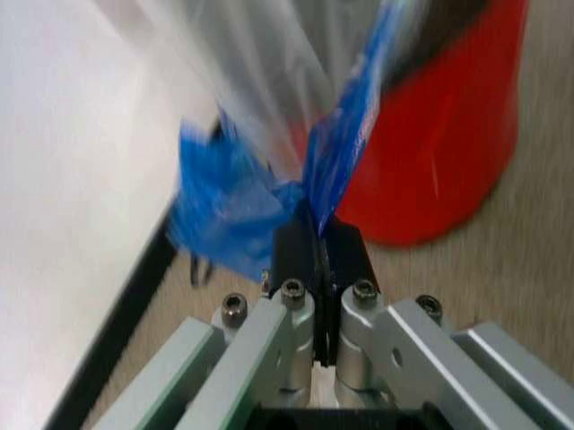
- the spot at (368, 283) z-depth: 10 cm
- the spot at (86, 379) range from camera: 43 cm
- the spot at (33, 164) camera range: 34 cm
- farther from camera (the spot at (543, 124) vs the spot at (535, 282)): the spot at (543, 124)
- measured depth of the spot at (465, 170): 21 cm
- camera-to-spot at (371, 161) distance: 19 cm
